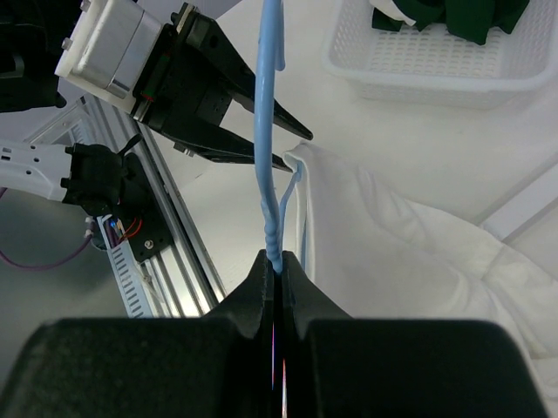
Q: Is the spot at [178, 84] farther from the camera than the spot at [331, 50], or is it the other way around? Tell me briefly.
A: Looks like the spot at [331, 50].
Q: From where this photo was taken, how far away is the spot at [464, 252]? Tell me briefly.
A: I'd estimate 16.1 inches.
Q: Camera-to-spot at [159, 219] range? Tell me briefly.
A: It's about 21.9 inches away.
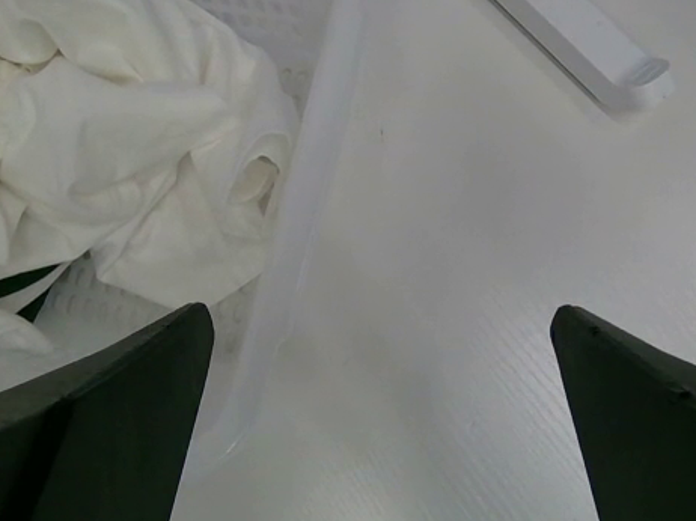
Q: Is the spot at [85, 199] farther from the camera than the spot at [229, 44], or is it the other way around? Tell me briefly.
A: Looks like the spot at [229, 44].
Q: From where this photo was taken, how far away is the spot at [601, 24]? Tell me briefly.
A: I'd estimate 12.3 inches.
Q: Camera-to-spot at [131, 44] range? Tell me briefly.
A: It's about 11.0 inches away.
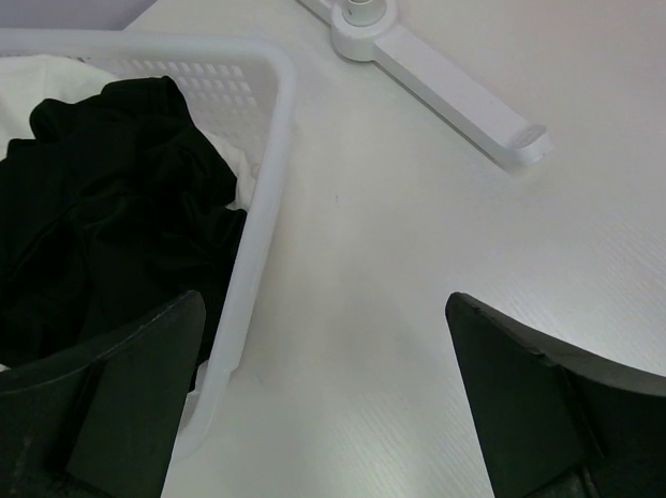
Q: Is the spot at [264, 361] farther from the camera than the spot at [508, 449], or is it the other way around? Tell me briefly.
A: Looks like the spot at [264, 361].
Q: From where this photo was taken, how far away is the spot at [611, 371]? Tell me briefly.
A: I'd estimate 3.1 inches.
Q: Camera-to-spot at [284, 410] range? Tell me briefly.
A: It's about 12.3 inches away.
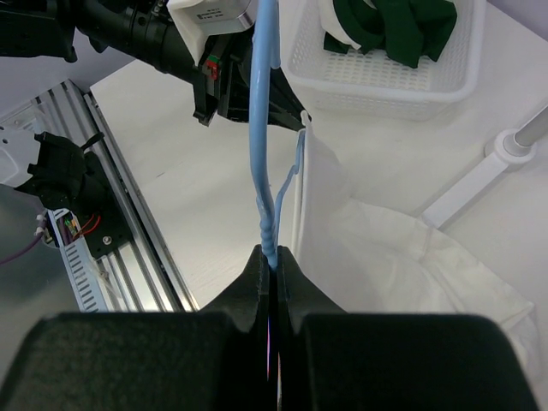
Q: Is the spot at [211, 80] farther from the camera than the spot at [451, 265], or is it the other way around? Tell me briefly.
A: Looks like the spot at [451, 265].
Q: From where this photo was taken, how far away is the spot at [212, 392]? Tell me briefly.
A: I'd estimate 1.2 inches.
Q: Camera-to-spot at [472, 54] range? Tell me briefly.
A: It's about 17.4 inches away.
